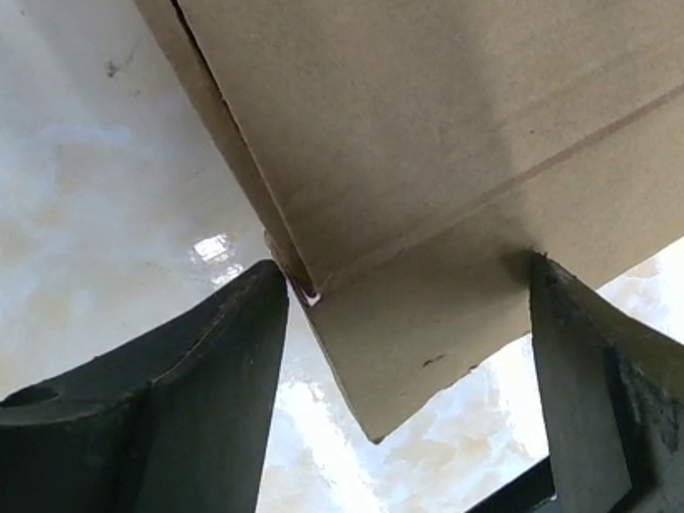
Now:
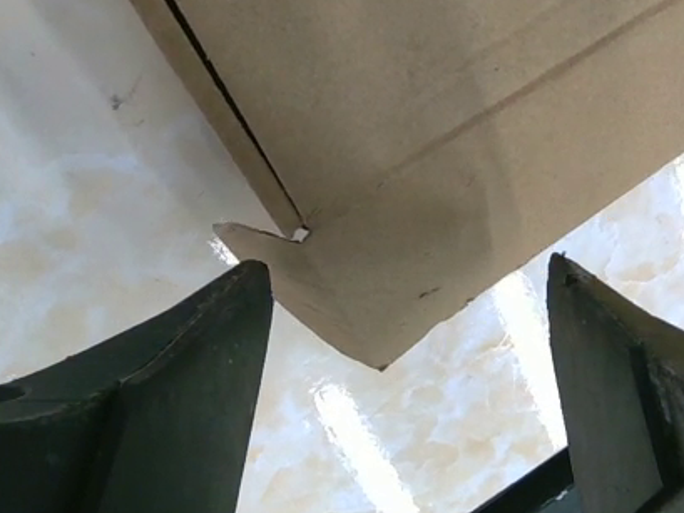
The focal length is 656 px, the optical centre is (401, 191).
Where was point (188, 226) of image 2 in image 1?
[184, 207]
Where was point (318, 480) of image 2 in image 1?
[310, 479]
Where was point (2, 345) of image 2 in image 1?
out of view
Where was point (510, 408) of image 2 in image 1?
[509, 406]
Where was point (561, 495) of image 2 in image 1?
[554, 496]
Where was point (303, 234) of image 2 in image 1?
moved
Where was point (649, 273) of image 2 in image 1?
[652, 269]
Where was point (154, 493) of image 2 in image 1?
on the gripper
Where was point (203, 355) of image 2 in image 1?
on the gripper
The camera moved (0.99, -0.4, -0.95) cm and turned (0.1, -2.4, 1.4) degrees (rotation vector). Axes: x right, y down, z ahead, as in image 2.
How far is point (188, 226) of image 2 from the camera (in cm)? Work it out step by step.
In image 1: (184, 207)
Lens distortion: small
With the camera's turn undone = (184, 207) rotated by (-0.1, 2.4, -1.4) degrees = (215, 213)
Shift in x = 215 - 188 = 27 px
Pixels from centre = 215 - 401 = -186 px
Depth = (focal length * move right - pixels from centre * move ahead) / shift = (656 * 0.99 - (-186) * (-0.95)) / 27 = (649.44 - 176.7) / 27 = 472.74 / 27 = 17.5 cm
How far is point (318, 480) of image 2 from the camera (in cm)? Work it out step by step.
In image 1: (310, 479)
Lens distortion: small
With the camera's turn undone = (310, 479) rotated by (-0.1, 2.4, -1.4) degrees = (345, 481)
Shift in x = 345 - 318 = 27 px
Pixels from centre = 345 - 401 = -56 px
Depth = (focal length * move right - pixels from centre * move ahead) / shift = (656 * 0.99 - (-56) * (-0.95)) / 27 = (649.44 - 53.2) / 27 = 596.24 / 27 = 22.1 cm
